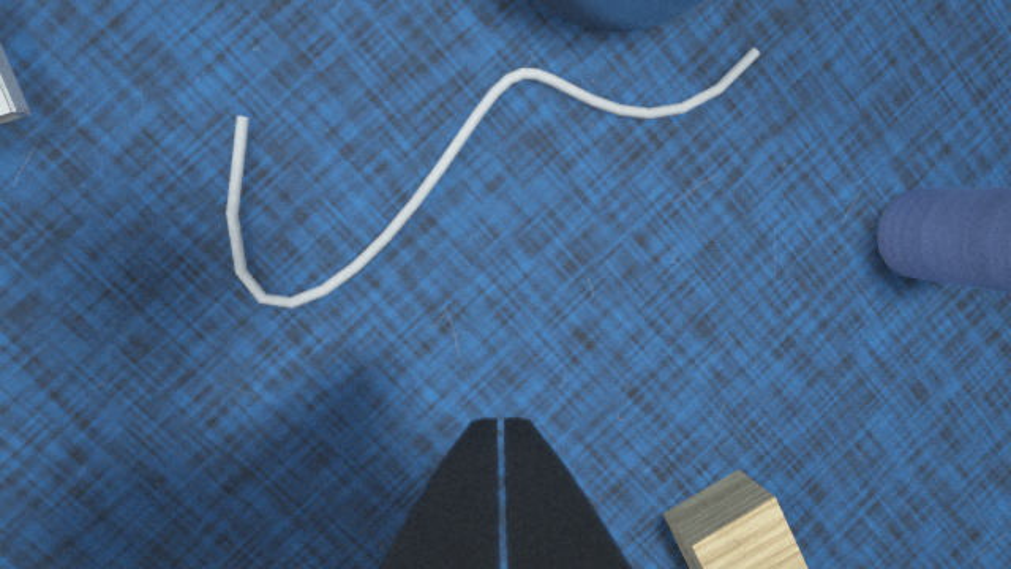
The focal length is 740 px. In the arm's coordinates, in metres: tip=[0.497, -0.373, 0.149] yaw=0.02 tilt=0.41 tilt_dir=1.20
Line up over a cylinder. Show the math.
Cylinder: pixel (950, 236)
Where the gripper would land: (440, 318)
Gap right in the picture ≈ 0.150 m
Gap up in the picture ≈ 0.024 m
Picture right, in the arm's axes = (cos(yaw), sin(yaw)) = (cos(0.02), sin(0.02)) = (1.000, 0.020)
Picture up, in the arm's axes = (-sin(yaw), cos(yaw)) = (-0.020, 1.000)
Move = gap right × picture right + gap up × picture up = 0.150 × (1.000, 0.020) + 0.024 × (-0.020, 1.000) = (0.150, 0.027) m
Goal = tip + move = (0.497, -0.373) + (0.150, 0.027) = (0.647, -0.346) m
Distance to move = √(0.150² + 0.027²) = 0.152 m
Already lined up (within 0.02 m)? 0.152 ≥ 0.02, so no
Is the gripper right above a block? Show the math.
Block: pixel (733, 528)
Where the gripper would land: (440, 318)
Gap right in the picture ≈ 0.087 m
Gap up in the picture ≈ -0.066 m
Picture right, in the arm's axes = (cos(yaw), sin(yaw)) = (cos(0.02), sin(0.02)) = (1.000, 0.020)
Picture up, in the arm's axes = (-sin(yaw), cos(yaw)) = (-0.020, 1.000)
Move = gap right × picture right + gap up × picture up = 0.087 × (1.000, 0.020) + (-0.066) × (-0.020, 1.000) = (0.088, -0.064) m
Goal = tip + move = (0.497, -0.373) + (0.088, -0.064) = (0.585, -0.437) m
Distance to move = √(0.088² + (-0.064)²) = 0.109 m
Lined up (within 0.02 m)? 0.109 ≥ 0.02, so no
